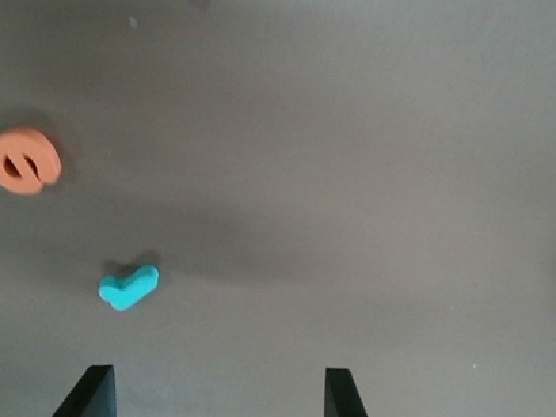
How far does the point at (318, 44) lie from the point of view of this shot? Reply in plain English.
Estimated at 20.0 centimeters.
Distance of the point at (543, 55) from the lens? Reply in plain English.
That's 21.4 centimeters.
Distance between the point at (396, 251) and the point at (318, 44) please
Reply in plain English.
About 10.5 centimeters, straight-line.
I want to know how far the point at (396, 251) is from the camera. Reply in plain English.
About 24.9 centimeters.
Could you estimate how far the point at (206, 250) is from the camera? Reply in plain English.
I'd estimate 23.7 centimeters.
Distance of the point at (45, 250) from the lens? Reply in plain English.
22.8 centimeters or so.
